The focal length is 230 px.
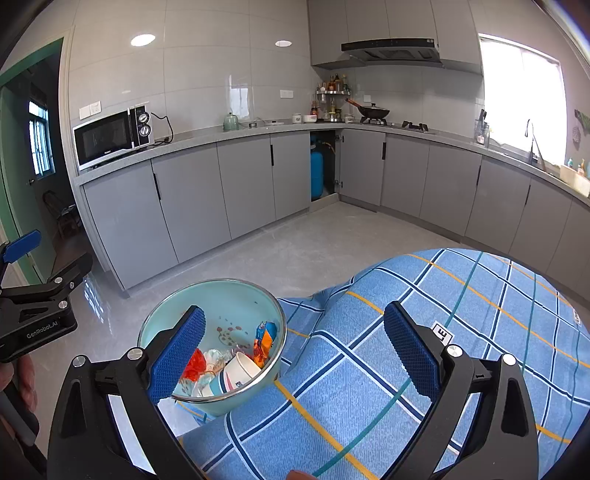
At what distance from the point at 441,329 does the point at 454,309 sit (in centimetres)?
5.1

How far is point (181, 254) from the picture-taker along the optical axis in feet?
4.213

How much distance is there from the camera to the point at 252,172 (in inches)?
56.26

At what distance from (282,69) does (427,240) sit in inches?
82.16

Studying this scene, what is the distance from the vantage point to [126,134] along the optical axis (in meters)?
0.877

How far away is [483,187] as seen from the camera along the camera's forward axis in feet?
3.863

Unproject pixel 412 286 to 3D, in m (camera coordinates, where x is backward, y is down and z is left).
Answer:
(-0.312, 0.067, -0.185)

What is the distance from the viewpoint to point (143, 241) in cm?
107.5

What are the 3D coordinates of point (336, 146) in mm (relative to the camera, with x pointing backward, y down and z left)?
(-2014, -912, -425)

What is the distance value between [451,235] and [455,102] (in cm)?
127.8

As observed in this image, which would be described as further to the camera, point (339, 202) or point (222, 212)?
point (339, 202)

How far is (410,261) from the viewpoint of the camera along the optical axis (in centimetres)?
36.4

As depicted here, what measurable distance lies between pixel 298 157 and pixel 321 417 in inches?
66.89

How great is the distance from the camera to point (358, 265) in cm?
137.1

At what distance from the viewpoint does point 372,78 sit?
189.5 cm

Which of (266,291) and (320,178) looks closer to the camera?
(266,291)

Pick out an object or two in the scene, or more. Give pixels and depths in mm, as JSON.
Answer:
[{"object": "orange-and-blue packet", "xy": [266, 334], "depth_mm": 327}, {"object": "blue checked cloth", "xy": [444, 289], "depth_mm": 300}, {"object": "pale blue bowl", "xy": [236, 307], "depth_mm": 397}, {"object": "paper cup", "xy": [241, 369], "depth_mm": 273}]

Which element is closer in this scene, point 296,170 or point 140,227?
point 140,227
